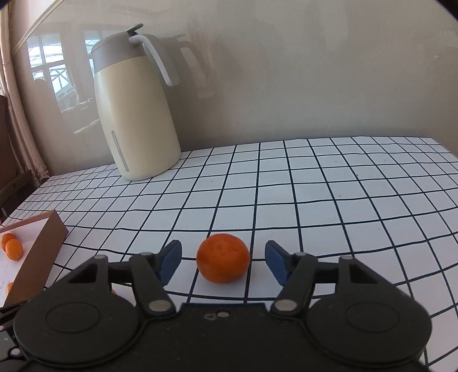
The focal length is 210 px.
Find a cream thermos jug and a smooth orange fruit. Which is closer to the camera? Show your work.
Cream thermos jug: pixel (134, 112), depth ≈ 30.9 cm
Smooth orange fruit: pixel (223, 256), depth ≈ 15.2 cm
Comparison: 15.2 < 30.9
Answer: smooth orange fruit
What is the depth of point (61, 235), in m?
0.252
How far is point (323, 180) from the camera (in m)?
0.263
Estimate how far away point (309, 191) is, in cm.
24.8
